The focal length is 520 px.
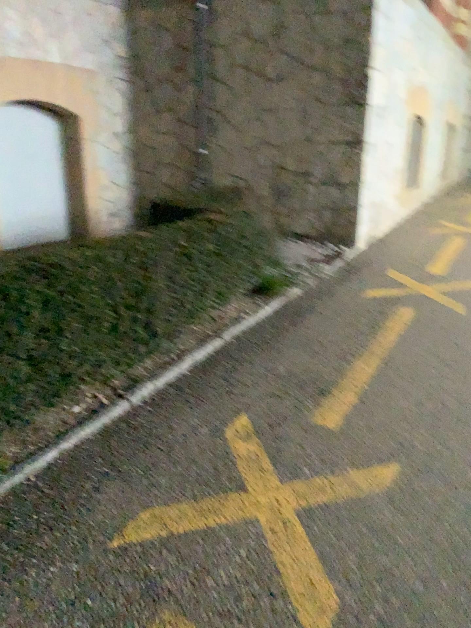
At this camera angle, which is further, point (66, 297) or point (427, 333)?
point (427, 333)

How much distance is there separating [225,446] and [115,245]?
3.96 feet

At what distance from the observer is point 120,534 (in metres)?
1.87

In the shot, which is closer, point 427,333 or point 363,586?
point 363,586

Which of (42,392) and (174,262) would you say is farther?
(174,262)

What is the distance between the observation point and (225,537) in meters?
1.85

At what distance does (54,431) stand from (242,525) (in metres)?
1.02

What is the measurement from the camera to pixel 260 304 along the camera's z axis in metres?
4.00

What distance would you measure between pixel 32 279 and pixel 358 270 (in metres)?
3.36

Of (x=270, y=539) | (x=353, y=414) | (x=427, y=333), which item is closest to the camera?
(x=270, y=539)

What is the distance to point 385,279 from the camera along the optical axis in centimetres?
472

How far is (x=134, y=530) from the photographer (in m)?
1.90

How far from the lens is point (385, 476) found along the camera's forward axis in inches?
84.6

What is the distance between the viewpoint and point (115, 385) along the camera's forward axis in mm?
2654

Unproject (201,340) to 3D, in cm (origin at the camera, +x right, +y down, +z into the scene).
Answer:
(-22, 22, 338)

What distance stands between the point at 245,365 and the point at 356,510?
130 cm

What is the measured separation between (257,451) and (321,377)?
0.96 metres

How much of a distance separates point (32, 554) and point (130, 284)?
1.30 metres

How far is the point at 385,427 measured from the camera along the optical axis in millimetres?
2557

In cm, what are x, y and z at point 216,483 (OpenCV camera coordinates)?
(-8, 74, 217)

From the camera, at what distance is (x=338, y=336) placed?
363 centimetres

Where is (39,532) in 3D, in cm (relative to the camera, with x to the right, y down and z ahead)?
(-71, 82, 188)

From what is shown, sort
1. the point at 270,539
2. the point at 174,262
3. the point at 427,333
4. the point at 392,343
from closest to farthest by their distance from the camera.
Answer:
1. the point at 270,539
2. the point at 174,262
3. the point at 392,343
4. the point at 427,333
